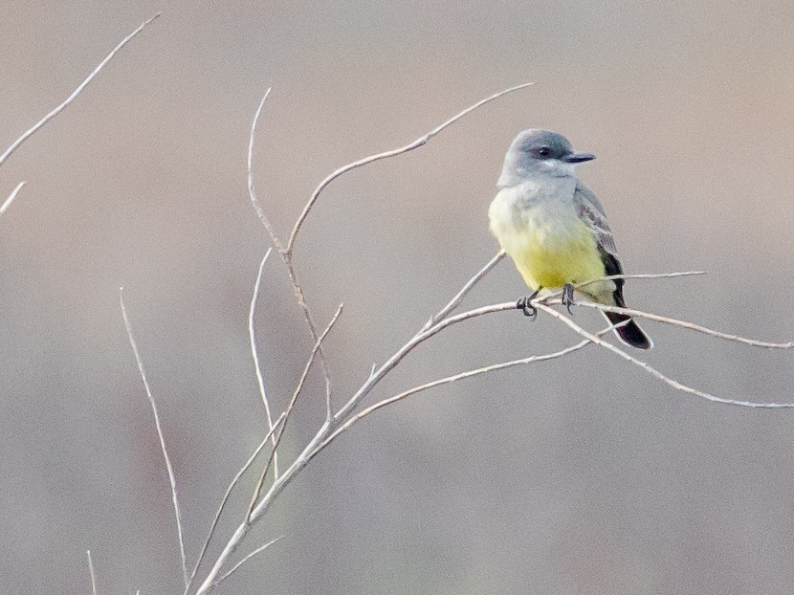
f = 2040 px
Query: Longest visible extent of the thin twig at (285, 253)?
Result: ~0.24 m
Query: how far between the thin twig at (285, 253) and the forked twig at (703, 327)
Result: ~0.34 m
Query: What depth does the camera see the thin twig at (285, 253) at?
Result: ~1.62 m
